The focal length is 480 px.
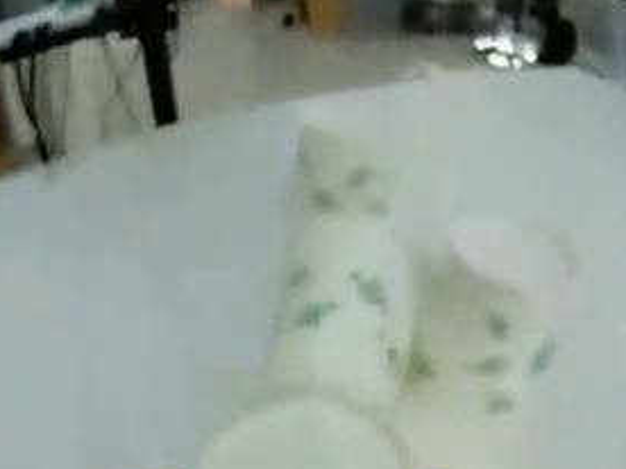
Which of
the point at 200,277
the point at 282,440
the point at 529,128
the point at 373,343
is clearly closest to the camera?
the point at 282,440

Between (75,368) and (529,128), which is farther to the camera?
(529,128)

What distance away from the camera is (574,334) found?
244mm

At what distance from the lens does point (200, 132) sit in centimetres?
50.4

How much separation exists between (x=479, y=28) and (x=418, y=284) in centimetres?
482.0

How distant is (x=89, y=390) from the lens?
21.5 cm

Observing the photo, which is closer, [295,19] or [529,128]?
[529,128]

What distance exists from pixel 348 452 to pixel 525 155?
431 millimetres

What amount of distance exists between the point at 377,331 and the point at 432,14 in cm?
484.5

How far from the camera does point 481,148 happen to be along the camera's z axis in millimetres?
463

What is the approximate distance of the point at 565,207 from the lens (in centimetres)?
36.4

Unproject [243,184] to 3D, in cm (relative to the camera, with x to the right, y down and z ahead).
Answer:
(-5.7, -4.2, 39.7)

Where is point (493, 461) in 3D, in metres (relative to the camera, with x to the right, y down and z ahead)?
(0.079, 0.096, 0.181)

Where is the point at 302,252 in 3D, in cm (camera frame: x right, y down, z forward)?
(-0.4, 0.8, 21.4)

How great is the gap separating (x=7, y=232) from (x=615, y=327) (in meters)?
0.455

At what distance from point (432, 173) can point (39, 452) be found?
1.183 ft

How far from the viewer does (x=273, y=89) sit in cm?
315.5

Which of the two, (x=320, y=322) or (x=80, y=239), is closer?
(x=320, y=322)

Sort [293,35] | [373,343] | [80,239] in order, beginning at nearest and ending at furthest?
[373,343], [80,239], [293,35]

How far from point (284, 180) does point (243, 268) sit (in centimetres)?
12.4

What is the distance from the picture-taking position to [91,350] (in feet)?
0.786

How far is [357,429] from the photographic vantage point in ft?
0.333

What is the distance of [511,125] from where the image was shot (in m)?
0.524
